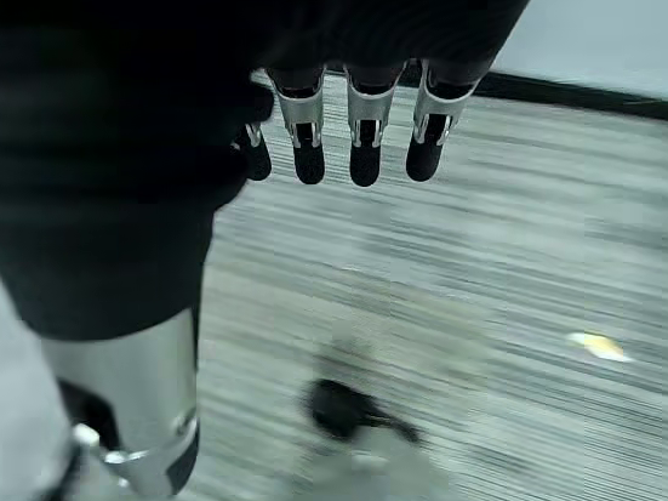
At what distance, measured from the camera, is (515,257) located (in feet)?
2.086

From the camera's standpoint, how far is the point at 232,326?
2.206ft

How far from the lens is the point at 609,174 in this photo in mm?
655

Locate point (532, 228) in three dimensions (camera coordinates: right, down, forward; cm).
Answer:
(33.2, -3.7, 64.6)

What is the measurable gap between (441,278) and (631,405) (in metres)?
0.319

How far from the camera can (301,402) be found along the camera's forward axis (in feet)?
2.029

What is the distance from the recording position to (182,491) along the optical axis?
604 millimetres

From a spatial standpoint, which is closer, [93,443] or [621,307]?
[93,443]

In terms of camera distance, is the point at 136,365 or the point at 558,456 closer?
the point at 136,365

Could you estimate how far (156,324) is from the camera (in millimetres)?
67

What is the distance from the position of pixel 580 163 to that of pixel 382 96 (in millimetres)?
665

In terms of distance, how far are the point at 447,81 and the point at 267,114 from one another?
0.077 m

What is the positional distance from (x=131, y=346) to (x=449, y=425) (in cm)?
60.5

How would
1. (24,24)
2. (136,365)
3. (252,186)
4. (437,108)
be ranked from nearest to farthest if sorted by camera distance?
(24,24), (136,365), (437,108), (252,186)

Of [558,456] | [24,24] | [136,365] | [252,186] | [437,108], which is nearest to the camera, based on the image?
[24,24]

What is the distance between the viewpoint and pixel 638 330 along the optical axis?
577mm

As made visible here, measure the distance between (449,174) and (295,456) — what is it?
0.544 meters

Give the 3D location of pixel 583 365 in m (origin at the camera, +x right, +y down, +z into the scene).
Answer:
(0.374, 0.173, 0.574)

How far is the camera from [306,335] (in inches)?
25.54

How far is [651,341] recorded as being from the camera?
57.0cm

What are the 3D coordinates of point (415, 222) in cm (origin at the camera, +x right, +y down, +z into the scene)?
(14.3, -5.0, 67.9)

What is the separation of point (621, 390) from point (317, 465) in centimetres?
46.5

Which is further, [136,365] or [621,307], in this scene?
[621,307]
